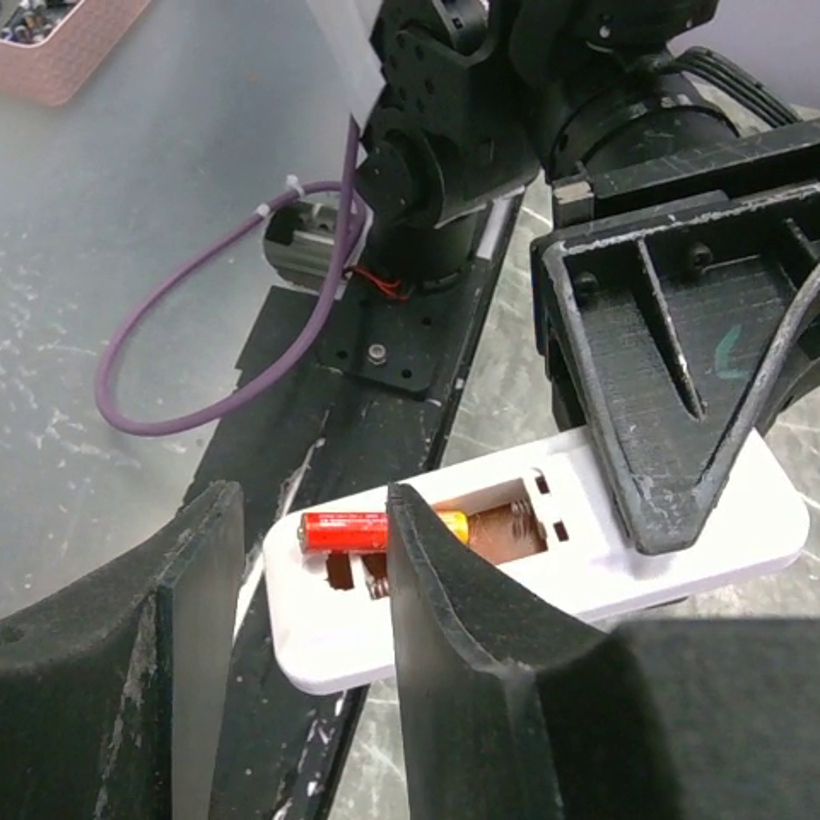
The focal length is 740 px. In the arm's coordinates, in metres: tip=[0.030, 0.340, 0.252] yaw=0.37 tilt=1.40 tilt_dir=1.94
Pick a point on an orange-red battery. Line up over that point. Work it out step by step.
Orange-red battery: pixel (333, 530)
Going straight down, the gripper lands at: (316, 571)
Error right in the picture ≈ 0.005 m
Error up in the picture ≈ 0.007 m
Picture right, in the arm's axes = (cos(yaw), sin(yaw)) = (cos(0.37), sin(0.37)) = (0.932, 0.362)
Picture up, in the arm's axes = (-sin(yaw), cos(yaw)) = (-0.362, 0.932)
Move = error right × picture right + error up × picture up = 0.005 × (0.932, 0.362) + 0.007 × (-0.362, 0.932) = (0.002, 0.008) m
New position = tip + move = (0.030, 0.340) + (0.002, 0.008) = (0.032, 0.348) m
Distance to move = √(0.002² + 0.008²) = 0.008 m
Lined up before moving (within 0.02 m)? 0.008 < 0.02, so yes
